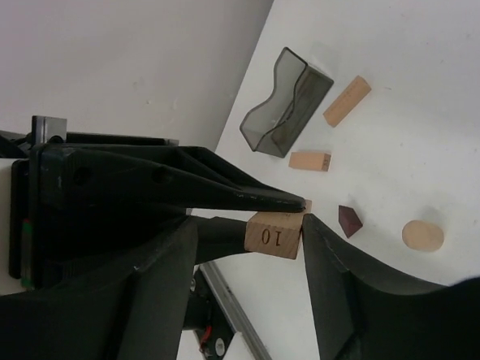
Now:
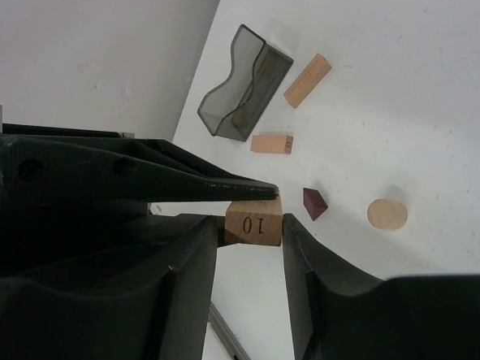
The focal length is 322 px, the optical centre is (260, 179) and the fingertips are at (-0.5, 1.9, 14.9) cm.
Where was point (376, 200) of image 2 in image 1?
[411, 221]
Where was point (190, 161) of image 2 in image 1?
[225, 170]
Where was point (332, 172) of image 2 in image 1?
[368, 191]
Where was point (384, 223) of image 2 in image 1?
[419, 244]
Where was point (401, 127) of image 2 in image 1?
[440, 150]
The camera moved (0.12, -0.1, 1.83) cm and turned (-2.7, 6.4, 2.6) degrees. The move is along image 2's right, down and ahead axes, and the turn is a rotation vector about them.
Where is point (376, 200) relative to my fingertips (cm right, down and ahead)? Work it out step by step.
In image 1: (411, 221)
Lens distortion: small
With the camera's turn undone = (411, 221) rotated by (2.7, -6.4, -2.6) degrees = (370, 198)
Parallax in x = 370 - 376 = -6 px, too small to triangulate
Depth: about 32.0 cm
Right of the camera = (x - centre x) * depth / focal length = (376 - 260) * 32.0 / 322 = 11.5 cm
Down from the camera = (y - centre y) * depth / focal length = (200 - 179) * 32.0 / 322 = 2.1 cm
Offset = (right, down, depth) - fingertips = (11.5, 2.1, 32.0) - (-0.5, 1.9, 14.9) = (12.0, 0.2, 17.1) cm
If I closed now, would that point be between the fingertips? no
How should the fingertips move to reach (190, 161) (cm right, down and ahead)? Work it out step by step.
In image 1: (225, 170)
Lens distortion: small
With the camera's turn undone = (225, 170) rotated by (2.7, -6.4, -2.6) degrees = (187, 157)
Parallax in y = 157 - 161 = -4 px, too small to triangulate
Depth: about 17.7 cm
Right of the camera = (x - centre x) * depth / focal length = (190 - 260) * 17.7 / 322 = -3.8 cm
Down from the camera = (y - centre y) * depth / focal length = (161 - 179) * 17.7 / 322 = -1.0 cm
Offset = (right, down, depth) - fingertips = (-3.8, -1.0, 17.7) - (-0.5, 1.9, 14.9) = (-3.3, -2.9, 2.8) cm
If I closed now, would that point be between the fingertips? no
